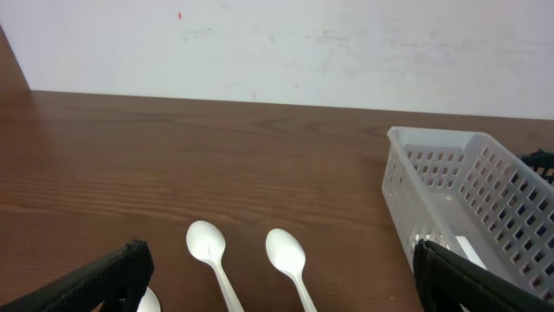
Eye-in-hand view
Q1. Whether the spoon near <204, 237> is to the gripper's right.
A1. no

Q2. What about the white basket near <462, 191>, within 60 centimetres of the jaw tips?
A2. yes

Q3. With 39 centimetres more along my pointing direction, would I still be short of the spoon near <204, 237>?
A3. no

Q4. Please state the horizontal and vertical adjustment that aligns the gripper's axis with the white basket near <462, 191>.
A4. 24.9 centimetres right, then 13.6 centimetres down

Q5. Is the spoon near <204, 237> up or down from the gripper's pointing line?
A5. down

